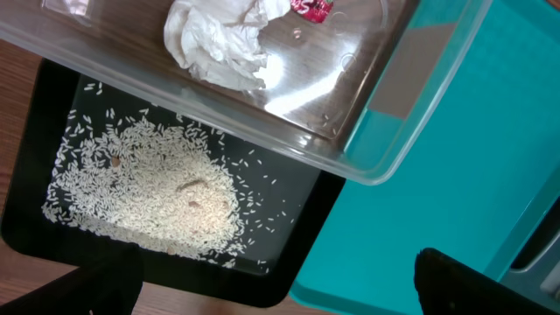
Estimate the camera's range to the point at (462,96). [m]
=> Roughly 0.321 m
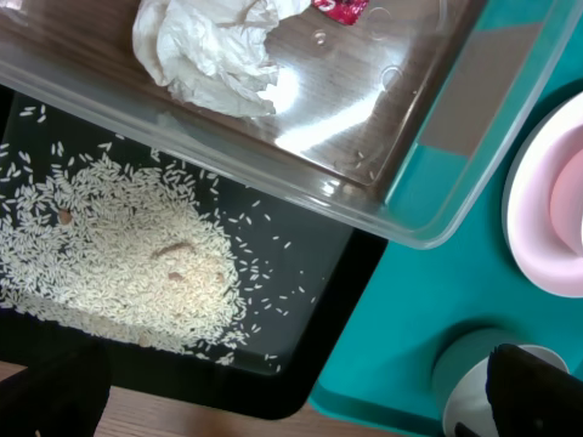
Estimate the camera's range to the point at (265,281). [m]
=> Roughly 0.312 m
